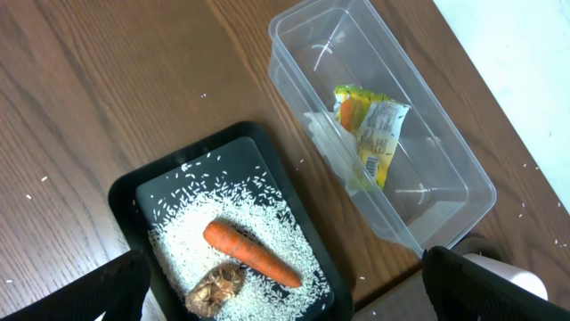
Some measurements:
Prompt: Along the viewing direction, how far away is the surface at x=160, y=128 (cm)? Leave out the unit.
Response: 36.6

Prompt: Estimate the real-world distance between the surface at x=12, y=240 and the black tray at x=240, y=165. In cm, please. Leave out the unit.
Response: 26.2

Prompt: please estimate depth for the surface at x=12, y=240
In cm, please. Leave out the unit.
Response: 31.4

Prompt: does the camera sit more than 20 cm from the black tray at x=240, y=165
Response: Yes.

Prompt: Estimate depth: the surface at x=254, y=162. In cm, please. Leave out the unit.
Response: 38.1

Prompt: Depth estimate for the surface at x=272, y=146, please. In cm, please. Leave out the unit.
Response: 37.0

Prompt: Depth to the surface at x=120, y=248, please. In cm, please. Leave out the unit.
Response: 33.5

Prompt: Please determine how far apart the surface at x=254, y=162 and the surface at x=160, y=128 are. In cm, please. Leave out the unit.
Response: 12.6

